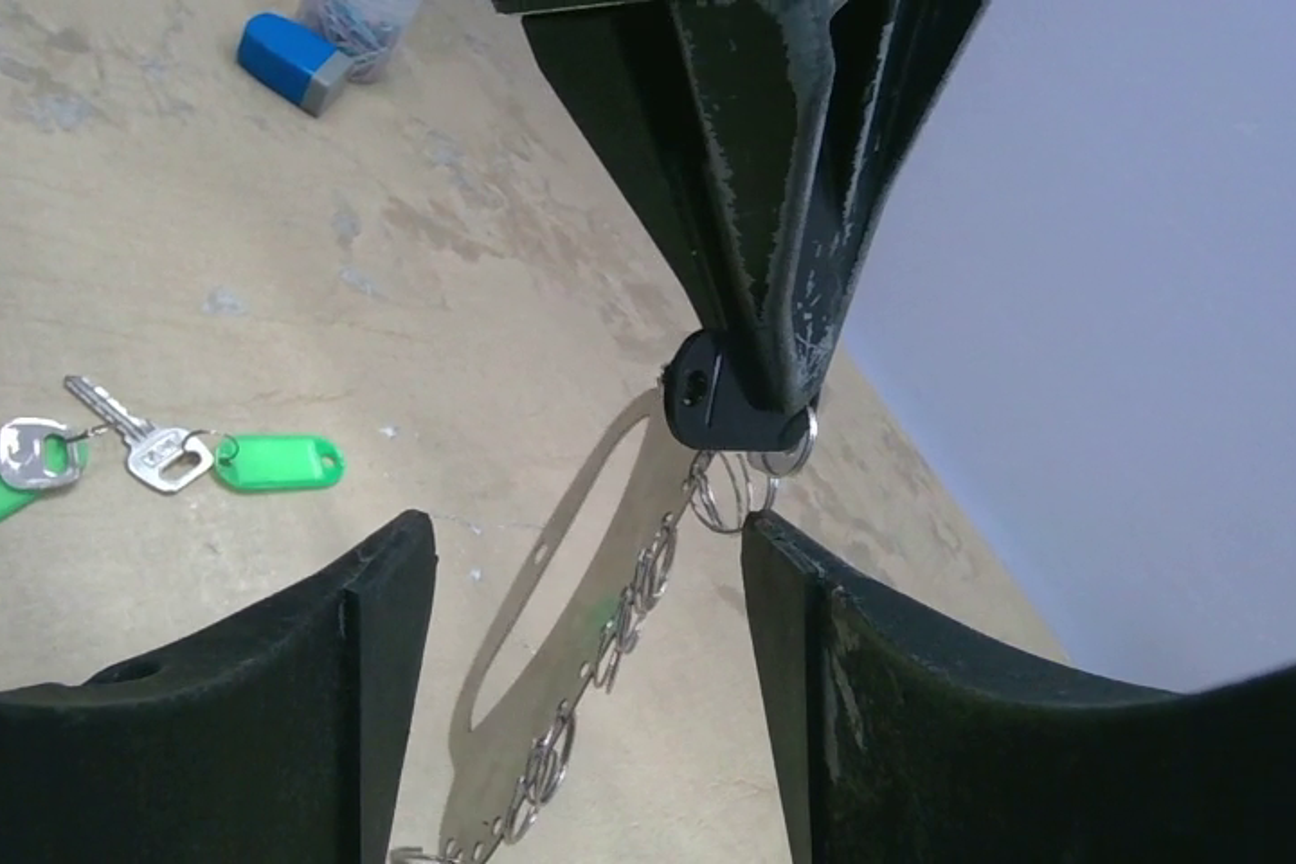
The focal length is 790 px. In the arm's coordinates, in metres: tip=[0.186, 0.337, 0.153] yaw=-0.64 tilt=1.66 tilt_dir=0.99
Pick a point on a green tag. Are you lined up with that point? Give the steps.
Green tag: at (265, 463)
Going straight down, the gripper lands at: (587, 524)
Error right in the image ≈ -0.049 m
Error up in the image ≈ 0.098 m
Image right, in the arm's axes = (cos(yaw), sin(yaw)) = (cos(-0.64), sin(-0.64)) = (0.802, -0.597)
Image up, in the arm's axes = (-sin(yaw), cos(yaw)) = (0.597, 0.802)
Move = error right × image right + error up × image up = -0.049 × (0.802, -0.597) + 0.098 × (0.597, 0.802) = (0.019, 0.108) m
New position = tip + move = (0.186, 0.337) + (0.019, 0.108) = (0.205, 0.445) m
Distance to move = √(0.019² + 0.108²) = 0.110 m
Lined up (within 0.02 m)? 0.110 ≥ 0.02, so no
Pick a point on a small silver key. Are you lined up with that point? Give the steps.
Small silver key: at (11, 454)
Going straight down, the gripper lands at: (587, 524)
Error right in the image ≈ -0.117 m
Error up in the image ≈ 0.066 m
Image right, in the arm's axes = (cos(yaw), sin(yaw)) = (cos(-0.64), sin(-0.64)) = (0.802, -0.597)
Image up, in the arm's axes = (-sin(yaw), cos(yaw)) = (0.597, 0.802)
Move = error right × image right + error up × image up = -0.117 × (0.802, -0.597) + 0.066 × (0.597, 0.802) = (-0.054, 0.123) m
New position = tip + move = (0.186, 0.337) + (-0.054, 0.123) = (0.132, 0.460) m
Distance to move = √((-0.054)² + 0.123²) = 0.134 m
Lined up (within 0.02 m)? 0.134 ≥ 0.02, so no
